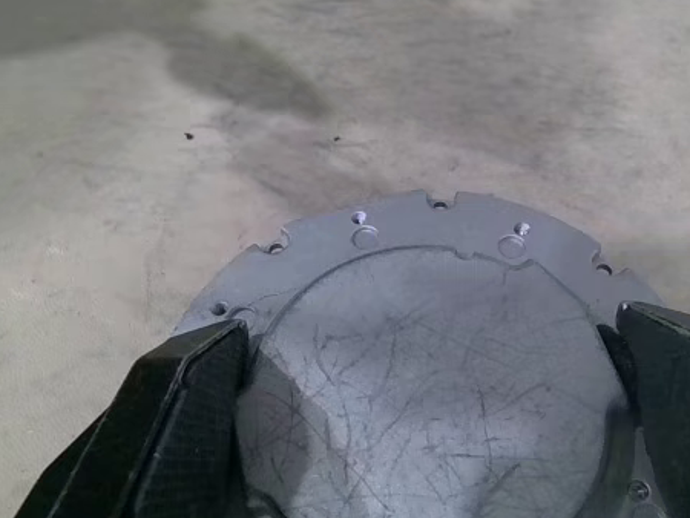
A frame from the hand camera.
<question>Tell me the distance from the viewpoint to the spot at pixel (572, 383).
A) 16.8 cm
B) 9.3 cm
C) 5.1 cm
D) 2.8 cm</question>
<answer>B</answer>
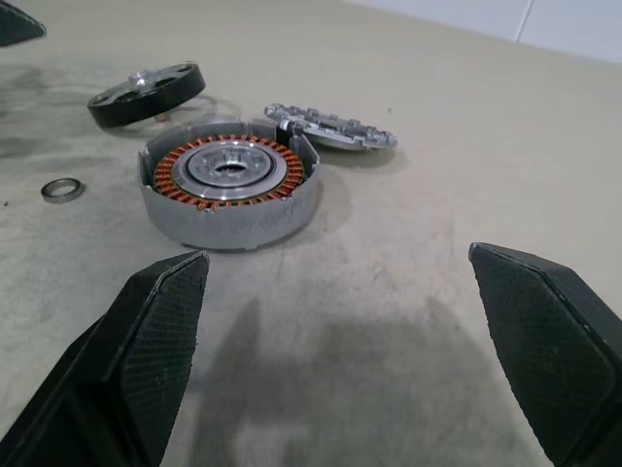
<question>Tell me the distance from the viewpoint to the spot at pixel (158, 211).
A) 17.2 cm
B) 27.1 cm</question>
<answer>A</answer>
